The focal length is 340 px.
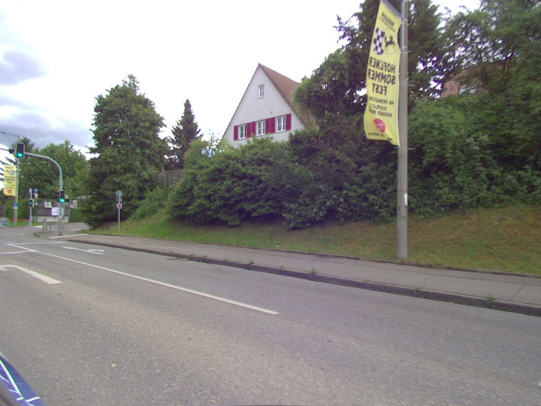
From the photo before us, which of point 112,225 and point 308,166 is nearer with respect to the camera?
point 308,166

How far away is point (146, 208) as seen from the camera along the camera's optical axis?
23.8 meters

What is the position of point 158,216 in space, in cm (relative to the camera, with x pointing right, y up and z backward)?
(-773, -88, -2324)

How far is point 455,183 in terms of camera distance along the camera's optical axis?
11.0 meters

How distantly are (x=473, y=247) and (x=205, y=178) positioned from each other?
12004 millimetres

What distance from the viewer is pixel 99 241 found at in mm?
18761

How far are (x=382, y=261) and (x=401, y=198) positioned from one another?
2.99 m

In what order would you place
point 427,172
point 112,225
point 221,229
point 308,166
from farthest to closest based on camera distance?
point 112,225
point 221,229
point 308,166
point 427,172

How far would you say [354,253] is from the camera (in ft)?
34.3

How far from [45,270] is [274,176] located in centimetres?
941

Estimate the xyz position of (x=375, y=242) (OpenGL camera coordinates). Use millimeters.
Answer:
(3416, -1258, -10975)

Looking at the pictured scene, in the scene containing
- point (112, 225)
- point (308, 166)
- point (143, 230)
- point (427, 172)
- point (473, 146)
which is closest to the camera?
point (473, 146)

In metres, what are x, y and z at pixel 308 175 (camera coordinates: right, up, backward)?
(1.50, 1.05, -13.10)

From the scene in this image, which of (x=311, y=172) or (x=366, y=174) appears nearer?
(x=366, y=174)

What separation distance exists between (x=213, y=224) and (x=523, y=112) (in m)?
13.7

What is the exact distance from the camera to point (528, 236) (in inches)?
339

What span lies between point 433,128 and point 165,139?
2384 cm

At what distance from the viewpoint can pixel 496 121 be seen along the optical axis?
10.5 m

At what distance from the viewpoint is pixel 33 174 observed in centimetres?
4795

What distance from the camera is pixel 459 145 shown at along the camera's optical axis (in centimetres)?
1029

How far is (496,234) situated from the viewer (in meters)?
9.08

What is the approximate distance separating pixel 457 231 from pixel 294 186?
6.16m

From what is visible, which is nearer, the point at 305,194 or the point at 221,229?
the point at 305,194
